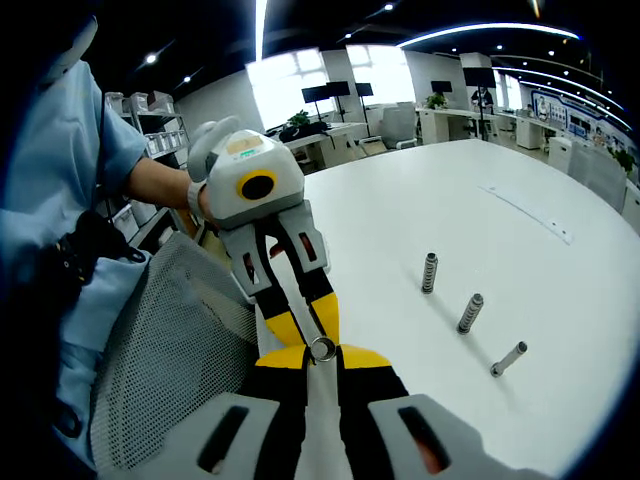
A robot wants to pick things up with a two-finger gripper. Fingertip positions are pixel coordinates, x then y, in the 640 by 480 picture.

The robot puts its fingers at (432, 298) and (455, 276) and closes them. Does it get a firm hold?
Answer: No

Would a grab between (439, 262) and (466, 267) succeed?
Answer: No

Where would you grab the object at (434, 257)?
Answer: [[415, 272], [443, 276]]

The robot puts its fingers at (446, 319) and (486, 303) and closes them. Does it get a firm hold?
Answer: Yes

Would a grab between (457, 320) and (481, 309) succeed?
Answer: Yes

